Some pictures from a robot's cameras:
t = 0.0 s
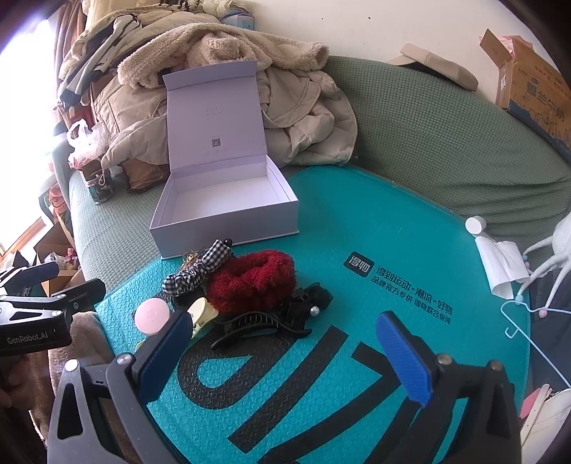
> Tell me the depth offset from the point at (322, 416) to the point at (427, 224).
Roughly 22.0 centimeters farther from the camera.
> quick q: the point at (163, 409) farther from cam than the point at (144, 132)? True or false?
false
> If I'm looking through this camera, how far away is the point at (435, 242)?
Maybe 34.9 centimeters.
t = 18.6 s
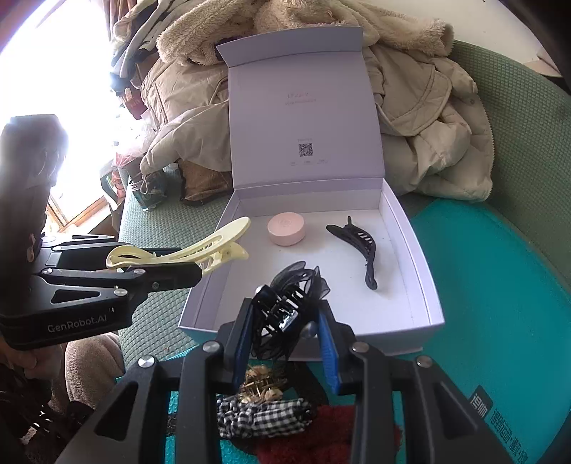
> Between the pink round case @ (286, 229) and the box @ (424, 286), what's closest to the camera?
the box
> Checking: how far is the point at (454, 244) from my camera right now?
It's roughly 24.8 centimeters from the lens.
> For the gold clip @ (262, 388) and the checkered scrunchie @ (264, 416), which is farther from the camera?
Farther: the gold clip
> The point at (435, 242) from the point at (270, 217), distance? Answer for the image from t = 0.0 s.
Looks like 31.7 centimeters.
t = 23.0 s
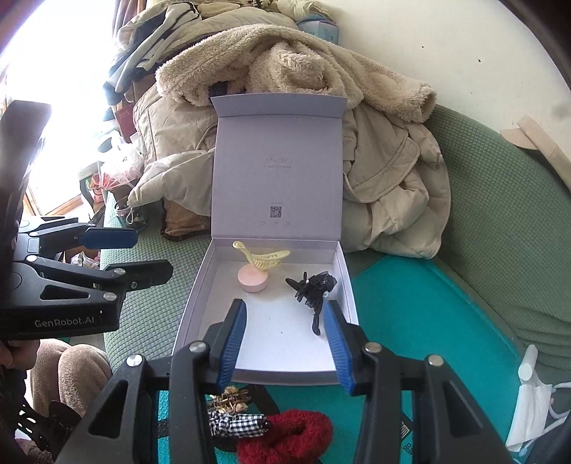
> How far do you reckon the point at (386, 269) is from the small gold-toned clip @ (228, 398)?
roughly 35.6 centimeters
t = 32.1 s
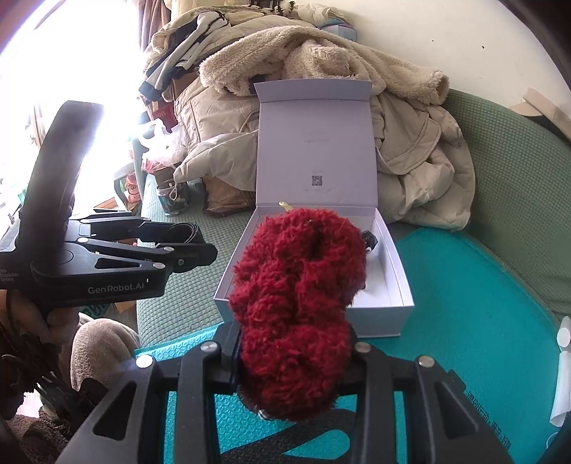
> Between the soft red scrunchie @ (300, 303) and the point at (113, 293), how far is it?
About 9.5 centimeters apart.
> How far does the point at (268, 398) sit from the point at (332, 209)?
About 35.8 centimeters, straight-line.
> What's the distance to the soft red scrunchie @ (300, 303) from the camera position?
8.3 centimeters, roughly.
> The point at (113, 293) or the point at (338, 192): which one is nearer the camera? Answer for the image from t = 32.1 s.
The point at (113, 293), by the look of it.
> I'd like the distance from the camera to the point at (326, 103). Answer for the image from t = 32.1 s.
Close to 36.9 centimeters.
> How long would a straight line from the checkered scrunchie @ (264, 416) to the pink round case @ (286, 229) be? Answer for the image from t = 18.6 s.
Somewhere around 22.1 centimeters.
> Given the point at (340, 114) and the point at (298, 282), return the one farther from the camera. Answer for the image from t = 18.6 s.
The point at (340, 114) lies farther out.
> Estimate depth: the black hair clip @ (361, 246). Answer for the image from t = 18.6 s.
About 25.5 centimeters.
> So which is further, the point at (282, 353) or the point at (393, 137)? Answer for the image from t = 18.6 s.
The more distant is the point at (393, 137).
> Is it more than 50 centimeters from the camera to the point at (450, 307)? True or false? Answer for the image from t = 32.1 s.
false
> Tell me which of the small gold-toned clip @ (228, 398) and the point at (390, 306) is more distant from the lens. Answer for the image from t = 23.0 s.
The point at (390, 306) is the more distant one.
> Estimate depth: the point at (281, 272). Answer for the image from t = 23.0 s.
39.1 centimeters, roughly.
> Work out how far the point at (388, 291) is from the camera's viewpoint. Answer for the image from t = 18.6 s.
Somewhere near 22.2 centimeters.
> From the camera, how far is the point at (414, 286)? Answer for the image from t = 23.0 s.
Roughly 36.8 centimeters.
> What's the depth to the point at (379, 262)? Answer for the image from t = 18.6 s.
Approximately 25.0 centimeters.
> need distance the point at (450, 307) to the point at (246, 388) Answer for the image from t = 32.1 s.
They're about 32.4 centimeters apart.
